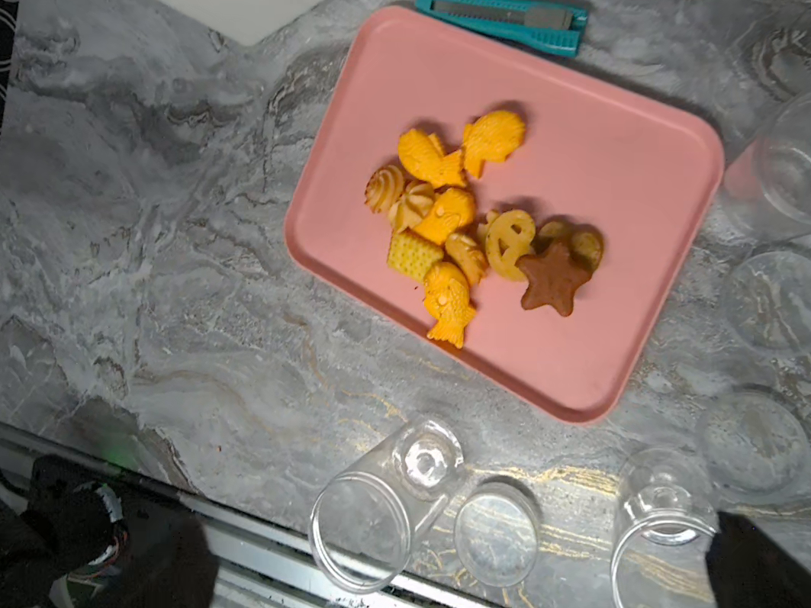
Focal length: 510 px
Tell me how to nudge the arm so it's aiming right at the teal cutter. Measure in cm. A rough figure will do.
right: 2, up: 6
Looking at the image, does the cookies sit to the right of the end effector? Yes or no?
no
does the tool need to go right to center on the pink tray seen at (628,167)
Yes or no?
yes
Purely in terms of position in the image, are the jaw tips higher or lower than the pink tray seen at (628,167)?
lower
